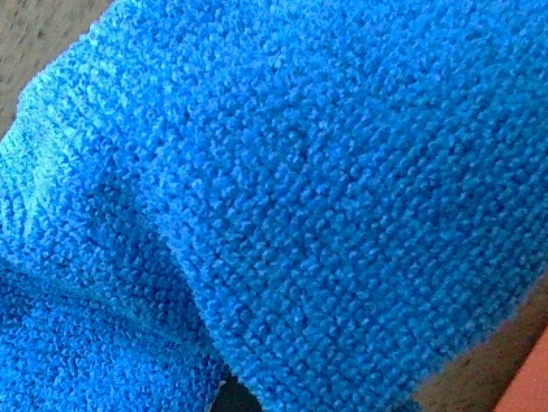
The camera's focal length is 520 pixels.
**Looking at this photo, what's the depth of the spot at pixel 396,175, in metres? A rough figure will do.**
Its depth is about 0.07 metres.

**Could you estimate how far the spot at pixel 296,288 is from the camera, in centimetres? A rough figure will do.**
Close to 7 centimetres.

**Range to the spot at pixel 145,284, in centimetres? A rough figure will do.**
Looks like 8 centimetres.

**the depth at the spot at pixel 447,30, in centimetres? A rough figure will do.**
It's 7 centimetres away.

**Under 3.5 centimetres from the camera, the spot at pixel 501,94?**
No

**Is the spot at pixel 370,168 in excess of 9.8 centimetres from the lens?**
No

